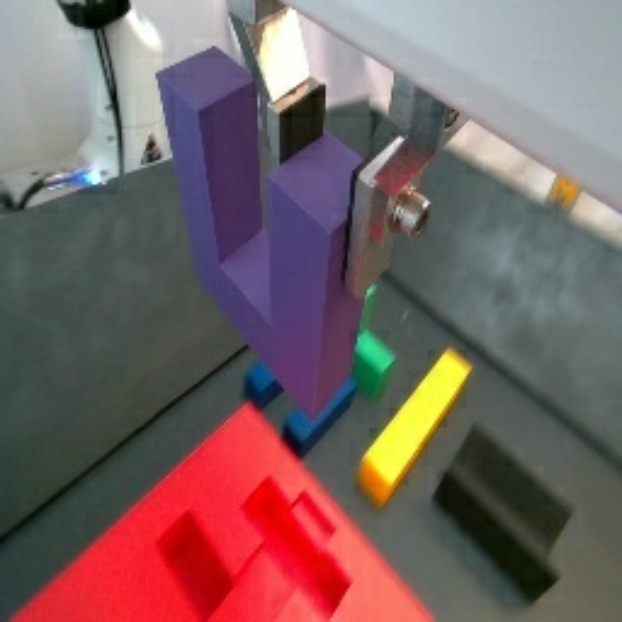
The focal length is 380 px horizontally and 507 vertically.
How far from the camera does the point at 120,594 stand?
0.29m

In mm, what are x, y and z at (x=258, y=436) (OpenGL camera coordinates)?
(-46, -94, -390)

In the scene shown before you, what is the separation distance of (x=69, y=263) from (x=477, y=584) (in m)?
0.49

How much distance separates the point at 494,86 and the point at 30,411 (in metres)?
0.43

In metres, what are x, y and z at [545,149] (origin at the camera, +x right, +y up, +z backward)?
(0.040, 0.020, -0.063)

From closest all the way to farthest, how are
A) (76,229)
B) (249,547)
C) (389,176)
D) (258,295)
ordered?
(389,176) < (258,295) < (249,547) < (76,229)

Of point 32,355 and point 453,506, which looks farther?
point 453,506

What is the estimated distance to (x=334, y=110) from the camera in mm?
663

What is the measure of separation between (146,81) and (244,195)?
0.45 metres

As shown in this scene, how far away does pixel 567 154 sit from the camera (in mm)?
60

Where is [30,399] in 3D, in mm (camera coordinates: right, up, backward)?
(-264, -63, -365)

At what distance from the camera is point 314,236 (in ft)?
0.41

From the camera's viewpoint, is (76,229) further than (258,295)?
Yes

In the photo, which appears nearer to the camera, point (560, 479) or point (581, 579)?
point (581, 579)

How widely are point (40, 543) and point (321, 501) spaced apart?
0.27m

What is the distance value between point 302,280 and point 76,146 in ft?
2.97

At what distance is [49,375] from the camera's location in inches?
14.80

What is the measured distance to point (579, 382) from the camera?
53.7 cm

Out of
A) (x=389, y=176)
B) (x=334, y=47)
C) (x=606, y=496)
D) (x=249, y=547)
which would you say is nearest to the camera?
(x=389, y=176)

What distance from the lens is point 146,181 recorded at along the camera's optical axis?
450 mm

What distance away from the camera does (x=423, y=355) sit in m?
0.58

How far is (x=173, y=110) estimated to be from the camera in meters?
0.16

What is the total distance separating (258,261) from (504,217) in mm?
544
